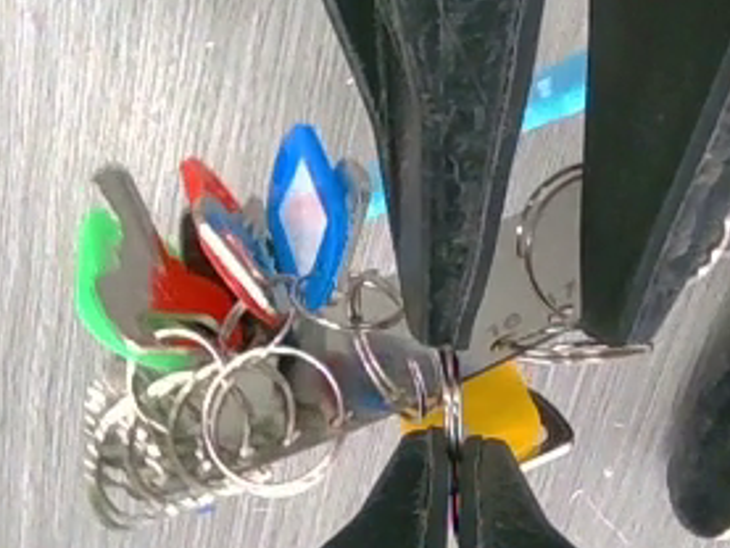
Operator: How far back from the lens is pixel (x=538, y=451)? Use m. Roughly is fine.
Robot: Along the camera's viewing axis, pixel (x=538, y=451) is 0.16 metres out.
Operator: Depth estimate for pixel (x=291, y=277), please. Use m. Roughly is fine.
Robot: The distance between the lens and pixel (x=291, y=277) is 0.16 metres.
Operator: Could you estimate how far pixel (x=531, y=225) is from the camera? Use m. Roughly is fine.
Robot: The depth at pixel (x=531, y=225) is 0.15 metres.
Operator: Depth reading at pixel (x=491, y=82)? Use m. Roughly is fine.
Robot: The camera is separated from pixel (x=491, y=82) by 0.10 metres.
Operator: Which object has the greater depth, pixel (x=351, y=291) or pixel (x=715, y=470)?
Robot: Of pixel (x=351, y=291) and pixel (x=715, y=470), the more remote from the camera is pixel (x=715, y=470).
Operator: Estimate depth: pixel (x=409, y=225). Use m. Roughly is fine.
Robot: Pixel (x=409, y=225) has a depth from the camera of 0.12 metres.
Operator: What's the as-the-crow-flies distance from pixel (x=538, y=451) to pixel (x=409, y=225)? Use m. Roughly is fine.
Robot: A string stretched from pixel (x=538, y=451) to pixel (x=409, y=225) would measure 0.05 metres.
